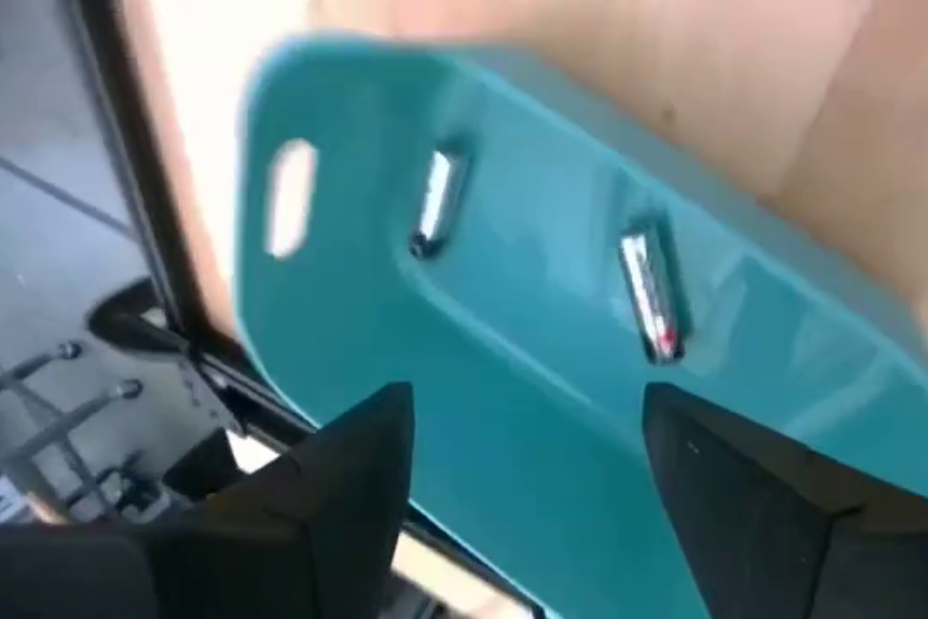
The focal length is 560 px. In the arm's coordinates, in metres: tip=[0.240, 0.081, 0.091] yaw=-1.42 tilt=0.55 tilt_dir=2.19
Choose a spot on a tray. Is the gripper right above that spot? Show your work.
Tray: at (427, 205)
Going straight down, the gripper lands at: (663, 223)
Gap right in the picture ~ -0.087 m
Gap up in the picture ~ -0.007 m, after correcting for the viewing angle (in raw pixels, the point is above the landing spot)
Picture right, in the arm's axes = (cos(yaw), sin(yaw)) = (cos(-1.42), sin(-1.42)) = (0.150, -0.989)
Picture up, in the arm's axes = (-sin(yaw), cos(yaw)) = (0.989, 0.150)
Move = gap right * picture right + gap up * picture up = -0.087 * (0.150, -0.989) + (-0.007) * (0.989, 0.150) = (-0.020, 0.085) m
Target = tip + move = (0.240, 0.081) + (-0.020, 0.085) = (0.220, 0.166) m
Length of the move = sqrt((-0.020)**2 + 0.085**2) = 0.087 m
Lined up (within 0.02 m)? 0.087 >= 0.02, so no
